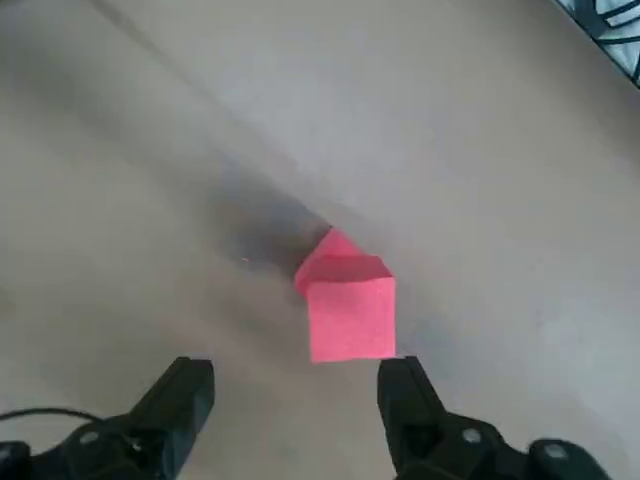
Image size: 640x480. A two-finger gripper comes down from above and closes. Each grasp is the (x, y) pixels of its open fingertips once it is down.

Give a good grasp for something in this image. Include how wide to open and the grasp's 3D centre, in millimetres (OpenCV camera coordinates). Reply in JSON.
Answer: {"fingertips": [[293, 309], [400, 302]], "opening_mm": 82, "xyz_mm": [19, 47, 295]}

